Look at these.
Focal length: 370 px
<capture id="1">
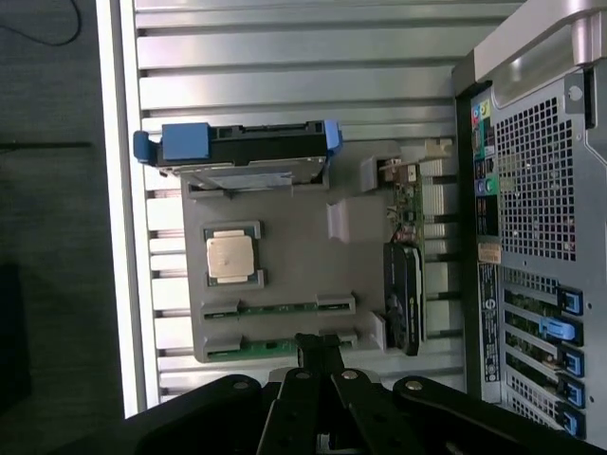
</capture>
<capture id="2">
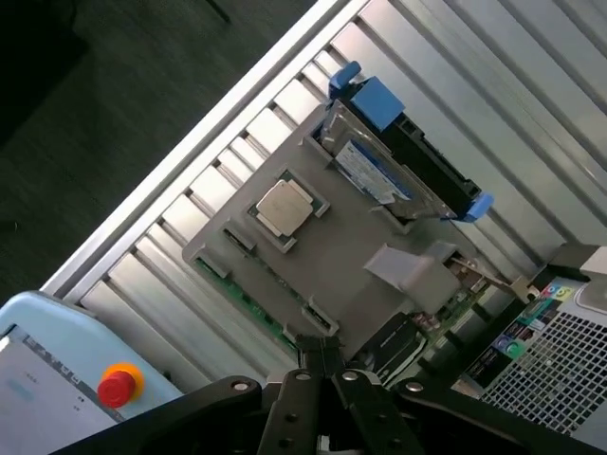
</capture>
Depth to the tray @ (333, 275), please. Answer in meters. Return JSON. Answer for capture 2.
{"value_m": 0.370}

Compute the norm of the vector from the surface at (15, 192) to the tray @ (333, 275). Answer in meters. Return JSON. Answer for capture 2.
{"value_m": 1.293}

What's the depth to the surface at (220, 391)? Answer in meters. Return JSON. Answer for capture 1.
{"value_m": 0.095}

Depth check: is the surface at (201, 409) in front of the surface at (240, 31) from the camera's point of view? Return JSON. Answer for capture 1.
{"value": true}

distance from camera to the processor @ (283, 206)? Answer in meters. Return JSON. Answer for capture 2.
{"value_m": 0.352}

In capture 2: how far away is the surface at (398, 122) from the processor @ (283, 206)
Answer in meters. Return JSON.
{"value_m": 0.158}

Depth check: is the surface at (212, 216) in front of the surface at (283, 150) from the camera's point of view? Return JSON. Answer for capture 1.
{"value": false}

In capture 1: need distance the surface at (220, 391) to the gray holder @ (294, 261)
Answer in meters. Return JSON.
{"value_m": 0.274}

